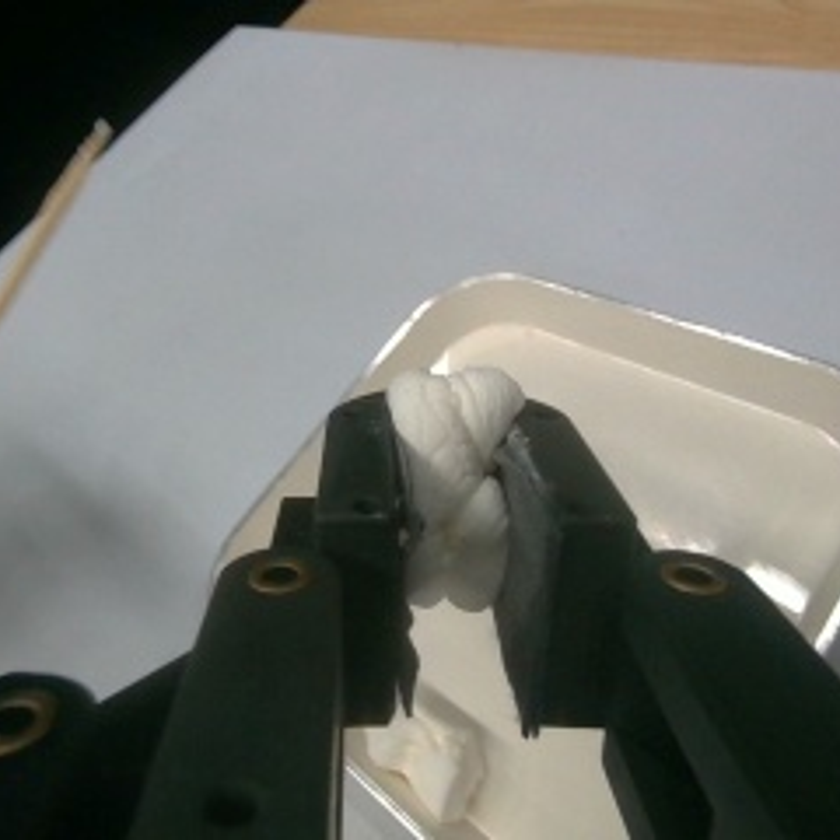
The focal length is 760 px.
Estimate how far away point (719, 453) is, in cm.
20.9
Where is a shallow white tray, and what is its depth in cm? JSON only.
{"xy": [747, 439], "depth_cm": 20.8}
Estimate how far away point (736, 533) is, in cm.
19.5
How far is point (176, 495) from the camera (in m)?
0.287
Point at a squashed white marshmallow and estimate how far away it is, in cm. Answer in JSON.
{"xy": [453, 411], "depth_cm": 10.2}
